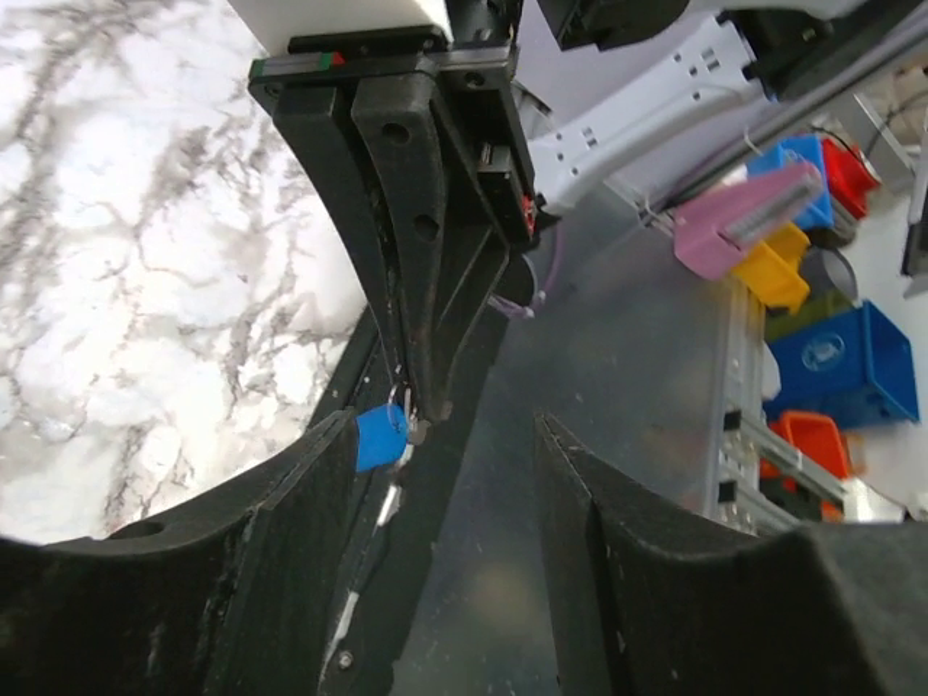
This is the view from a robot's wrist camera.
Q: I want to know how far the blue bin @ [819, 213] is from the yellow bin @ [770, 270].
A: 15.9 centimeters
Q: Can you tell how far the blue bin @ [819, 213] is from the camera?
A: 96.7 centimeters
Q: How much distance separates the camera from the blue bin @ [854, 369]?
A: 203.0 centimeters
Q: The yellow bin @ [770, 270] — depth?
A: 92.1 centimeters
